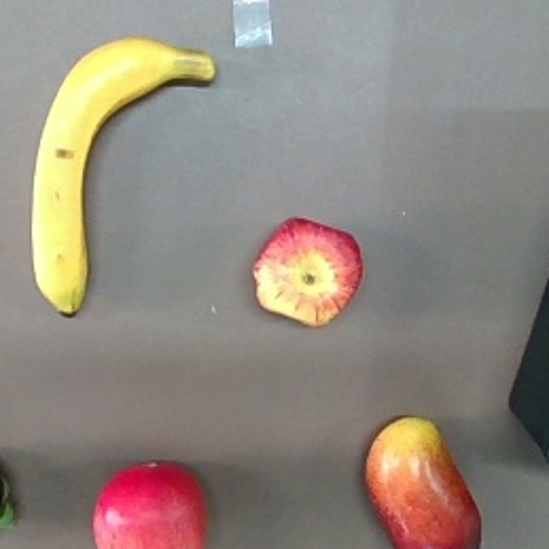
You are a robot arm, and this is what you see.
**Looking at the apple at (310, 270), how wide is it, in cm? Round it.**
6

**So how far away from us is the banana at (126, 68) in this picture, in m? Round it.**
0.51

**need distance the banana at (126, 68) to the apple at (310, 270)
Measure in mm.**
169

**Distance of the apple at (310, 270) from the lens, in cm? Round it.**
50

